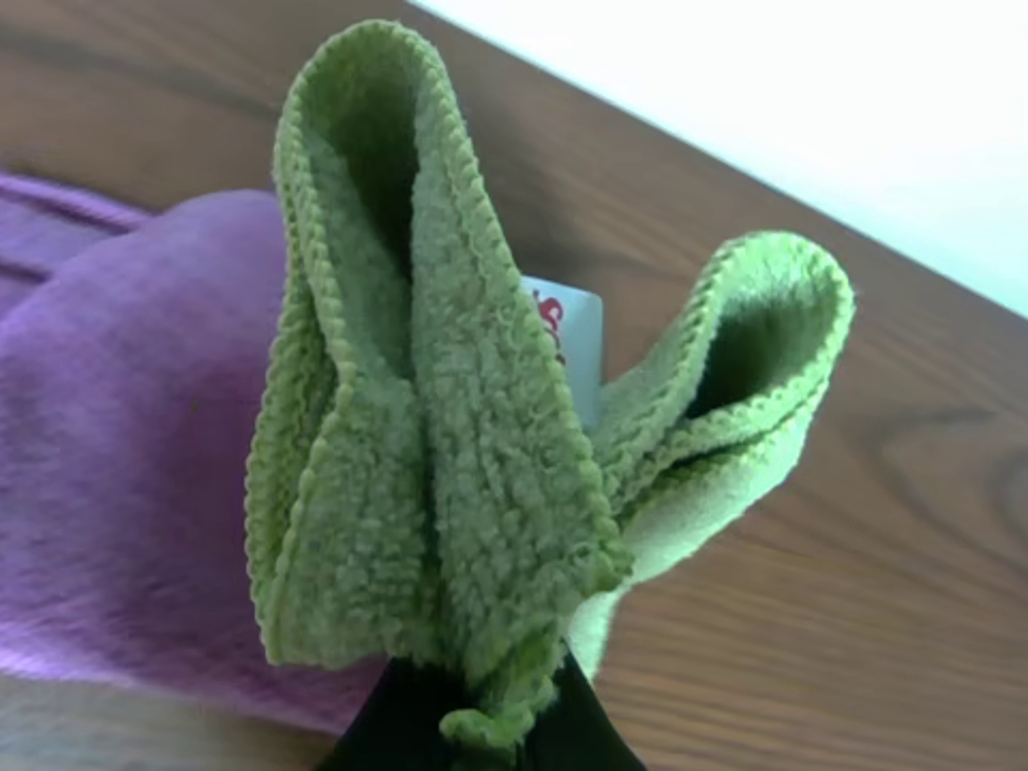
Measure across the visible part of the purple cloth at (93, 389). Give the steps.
Actual span ≈ 11.7 cm
Opposite edges: (72, 677), (108, 201)
Apparent span = √((108 - 72)² + (677 - 201)²) = 477 px
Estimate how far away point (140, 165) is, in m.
0.198
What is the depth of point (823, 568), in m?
0.278
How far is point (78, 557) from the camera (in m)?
0.142
